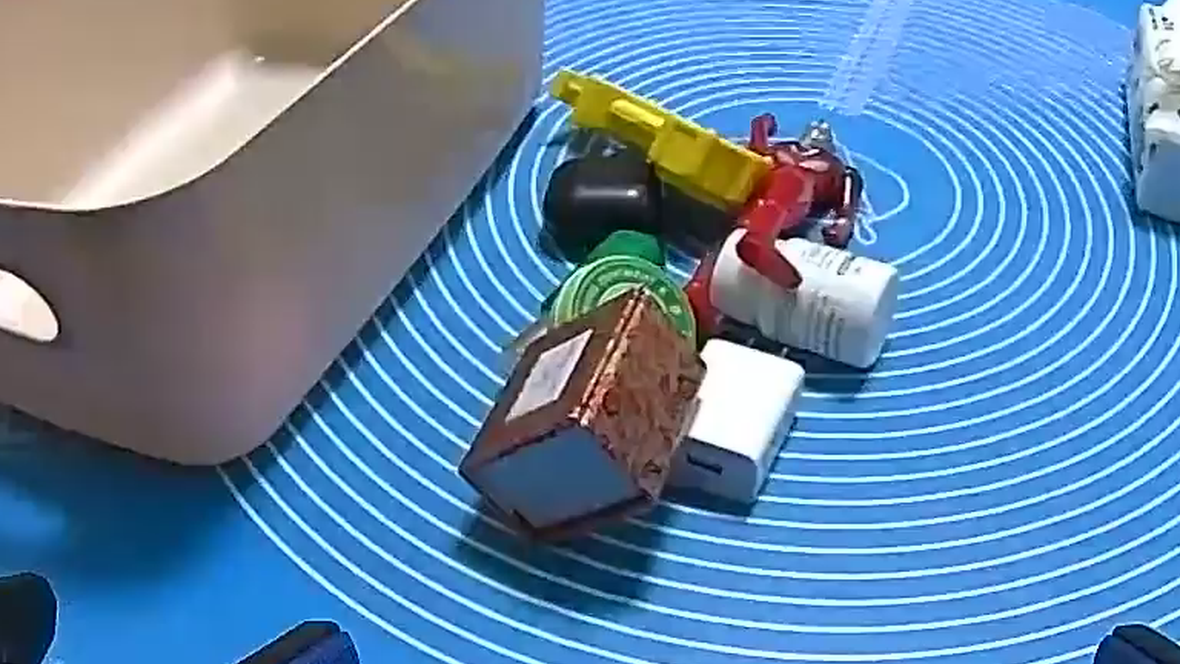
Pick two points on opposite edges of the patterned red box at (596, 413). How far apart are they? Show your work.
Physical span ≈ 8.0 cm
Edges: (527, 536), (658, 306)
Span in the image = √((658 − 527)² + (536 − 306)²) = 265 px
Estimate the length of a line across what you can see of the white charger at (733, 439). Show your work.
Physical span ≈ 5.2 cm
Edges: (717, 504), (757, 350)
Span in the image = √((757 − 717)² + (504 − 350)²) = 159 px
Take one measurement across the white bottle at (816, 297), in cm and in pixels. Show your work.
Physical span ≈ 6.4 cm
Edges: (716, 268), (892, 320)
Span in the image = √((892 − 716)² + (320 − 268)²) = 184 px
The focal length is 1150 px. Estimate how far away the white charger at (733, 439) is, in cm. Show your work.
Distance = focal length × physical span / span in the image = 1150 × 5.2 / 159 = 37.6 cm
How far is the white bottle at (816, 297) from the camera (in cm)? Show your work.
Distance = focal length × physical span / span in the image = 1150 × 6.4 / 184 = 40.0 cm
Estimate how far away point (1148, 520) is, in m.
0.368
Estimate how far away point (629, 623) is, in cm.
32.7
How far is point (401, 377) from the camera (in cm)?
39.7
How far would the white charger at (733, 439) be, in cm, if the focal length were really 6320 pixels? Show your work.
Distance = focal length × physical span / span in the image = 6320 × 5.2 / 159 = 206.7 cm
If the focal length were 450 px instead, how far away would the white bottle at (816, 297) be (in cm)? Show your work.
Distance = focal length × physical span / span in the image = 450 × 6.4 / 184 = 15.7 cm
